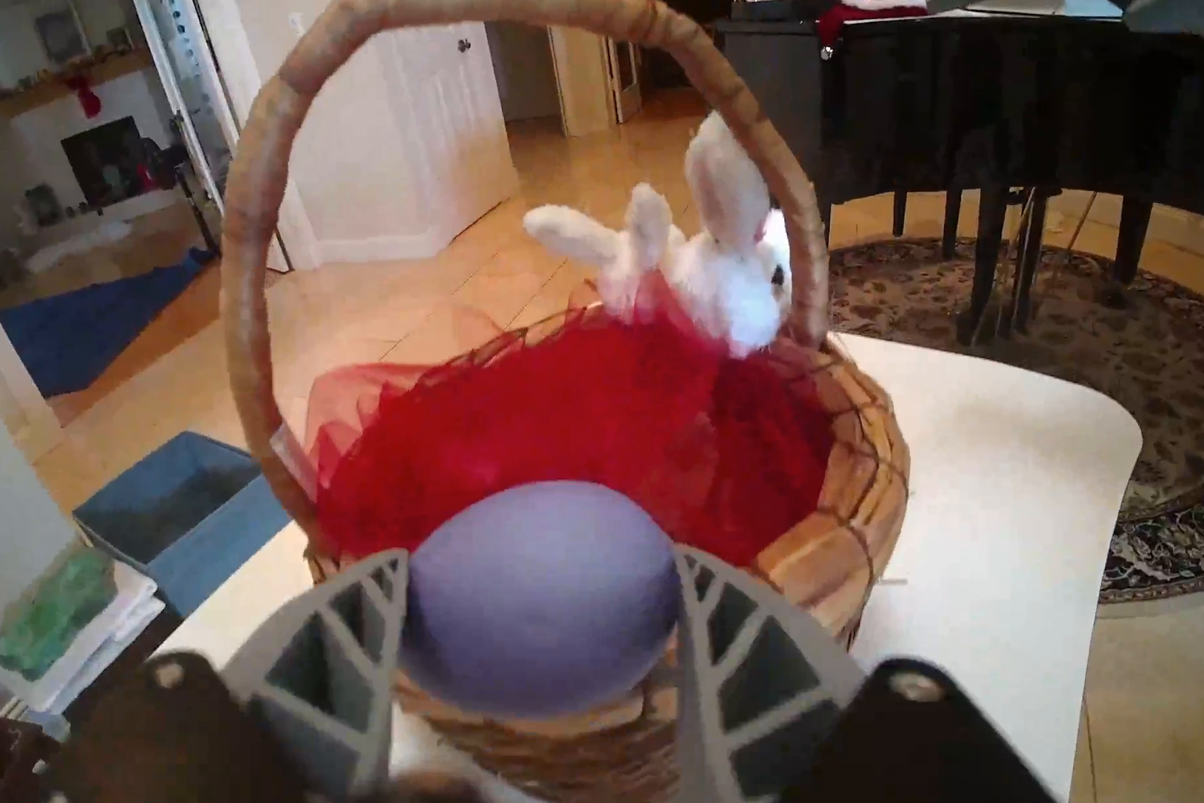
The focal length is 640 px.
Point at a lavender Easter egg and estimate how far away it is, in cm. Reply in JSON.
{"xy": [543, 594], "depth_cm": 10.2}
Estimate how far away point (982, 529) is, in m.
0.33
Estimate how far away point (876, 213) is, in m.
2.65
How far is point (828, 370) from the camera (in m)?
0.27
